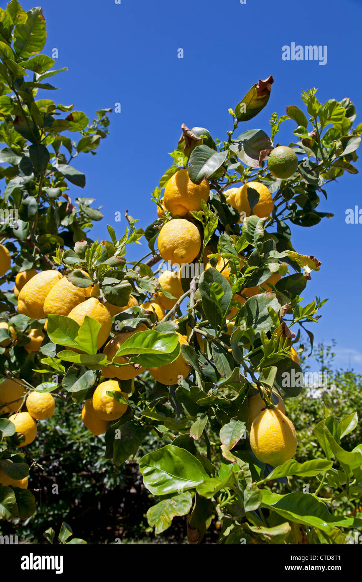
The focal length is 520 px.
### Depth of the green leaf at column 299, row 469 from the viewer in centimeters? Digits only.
67.2

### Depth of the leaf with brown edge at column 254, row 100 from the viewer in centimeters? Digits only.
97.9

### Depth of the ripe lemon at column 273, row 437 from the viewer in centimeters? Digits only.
76.7

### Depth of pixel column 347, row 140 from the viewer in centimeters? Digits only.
116.2

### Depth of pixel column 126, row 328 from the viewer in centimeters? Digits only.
91.0

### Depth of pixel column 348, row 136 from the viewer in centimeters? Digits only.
115.7

